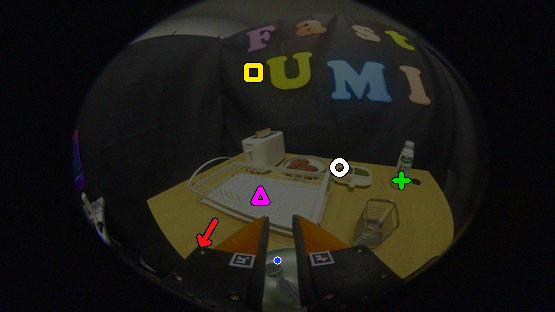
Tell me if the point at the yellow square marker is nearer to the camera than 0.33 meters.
no
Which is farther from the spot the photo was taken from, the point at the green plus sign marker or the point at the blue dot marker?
the point at the green plus sign marker
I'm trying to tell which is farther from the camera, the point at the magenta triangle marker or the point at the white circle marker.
the point at the white circle marker
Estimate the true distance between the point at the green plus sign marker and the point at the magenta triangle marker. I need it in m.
0.486 meters
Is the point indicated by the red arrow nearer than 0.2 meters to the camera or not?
no
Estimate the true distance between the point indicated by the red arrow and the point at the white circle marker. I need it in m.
0.577 meters
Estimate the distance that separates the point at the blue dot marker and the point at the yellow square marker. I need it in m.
0.982 meters
